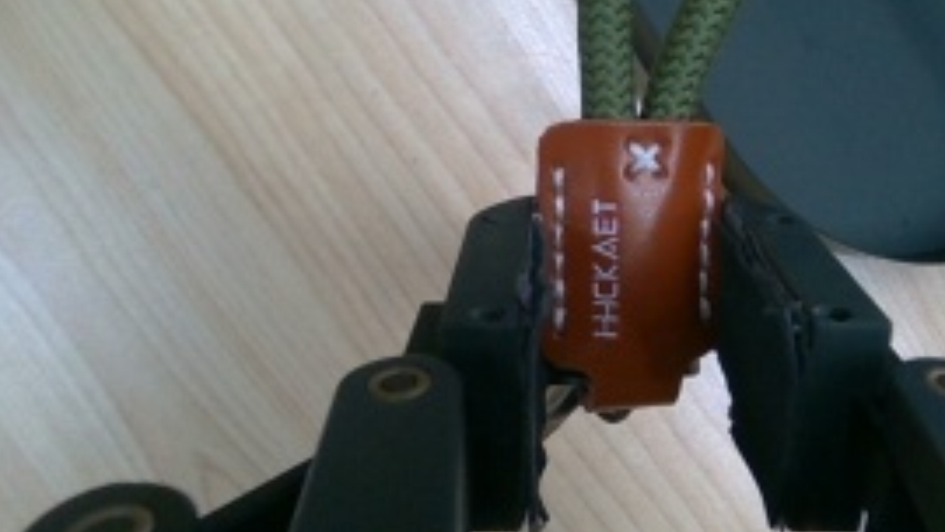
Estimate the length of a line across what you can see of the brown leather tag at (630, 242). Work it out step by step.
True size: about 3.6 cm
Opposite edges: (630, 120), (630, 407)
Apparent size = 407 - 120 = 287 px
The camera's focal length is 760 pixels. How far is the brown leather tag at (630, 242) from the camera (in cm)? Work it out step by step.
Distance from the camera = focal length * true size / apparent size = 760 * 3.6 / 287 = 9.5 cm
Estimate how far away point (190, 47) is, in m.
0.230
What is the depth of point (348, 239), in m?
0.233
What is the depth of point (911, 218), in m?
0.248
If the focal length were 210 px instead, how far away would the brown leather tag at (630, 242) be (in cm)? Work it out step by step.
Distance from the camera = focal length * true size / apparent size = 210 * 3.6 / 287 = 2.6 cm
